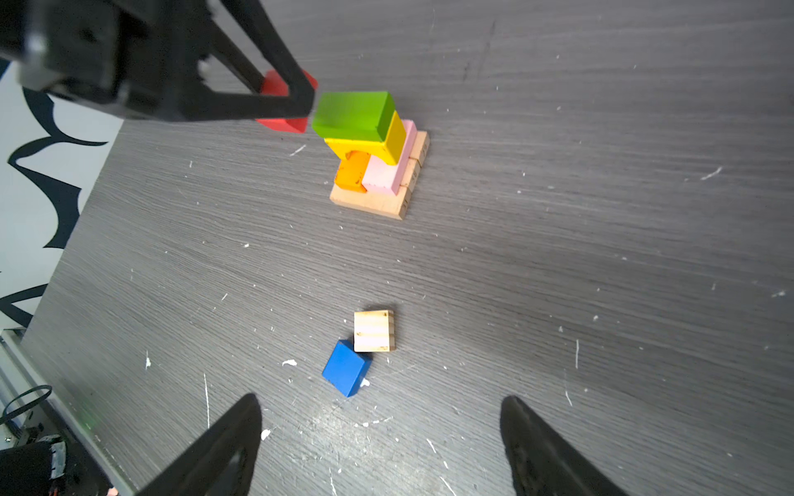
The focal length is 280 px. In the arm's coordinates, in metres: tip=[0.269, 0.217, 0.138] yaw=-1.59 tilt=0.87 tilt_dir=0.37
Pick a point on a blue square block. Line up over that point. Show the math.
Blue square block: at (348, 364)
Spot straight below the gripper: (448, 374)
Offset right in the picture ~ -0.074 m
Offset up in the picture ~ 0.007 m
Picture right, in the arm's axes = (cos(yaw), sin(yaw)) = (cos(-1.59), sin(-1.59)) = (-0.019, -1.000)
Picture up, in the arm's axes = (-sin(yaw), cos(yaw)) = (1.000, -0.019)
Move = offset right * picture right + offset up * picture up = -0.074 * (-0.019, -1.000) + 0.007 * (1.000, -0.019) = (0.008, 0.074) m
Target = tip + move = (0.269, 0.217) + (0.008, 0.074) = (0.277, 0.291) m
Length of the move = sqrt(0.008**2 + 0.074**2) = 0.074 m
Lined up already (within 0.02 m)? 0.074 >= 0.02, so no
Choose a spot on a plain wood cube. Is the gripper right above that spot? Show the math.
Plain wood cube: at (373, 324)
Spot straight below the gripper: (448, 374)
Offset right in the picture ~ -0.053 m
Offset up in the picture ~ 0.034 m
Picture right, in the arm's axes = (cos(yaw), sin(yaw)) = (cos(-1.59), sin(-1.59)) = (-0.019, -1.000)
Picture up, in the arm's axes = (-sin(yaw), cos(yaw)) = (1.000, -0.019)
Move = offset right * picture right + offset up * picture up = -0.053 * (-0.019, -1.000) + 0.034 * (1.000, -0.019) = (0.035, 0.052) m
Target = tip + move = (0.269, 0.217) + (0.035, 0.052) = (0.304, 0.269) m
Length of the move = sqrt(0.035**2 + 0.052**2) = 0.063 m
Lined up (within 0.02 m)? 0.063 >= 0.02, so no
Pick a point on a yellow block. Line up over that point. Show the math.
Yellow block: at (387, 150)
Spot straight below the gripper: (448, 374)
Offset right in the picture ~ -0.024 m
Offset up in the picture ~ 0.152 m
Picture right, in the arm's axes = (cos(yaw), sin(yaw)) = (cos(-1.59), sin(-1.59)) = (-0.019, -1.000)
Picture up, in the arm's axes = (-sin(yaw), cos(yaw)) = (1.000, -0.019)
Move = offset right * picture right + offset up * picture up = -0.024 * (-0.019, -1.000) + 0.152 * (1.000, -0.019) = (0.152, 0.021) m
Target = tip + move = (0.269, 0.217) + (0.152, 0.021) = (0.421, 0.238) m
Length of the move = sqrt(0.152**2 + 0.021**2) = 0.153 m
Lined up already (within 0.02 m)? 0.153 >= 0.02, so no
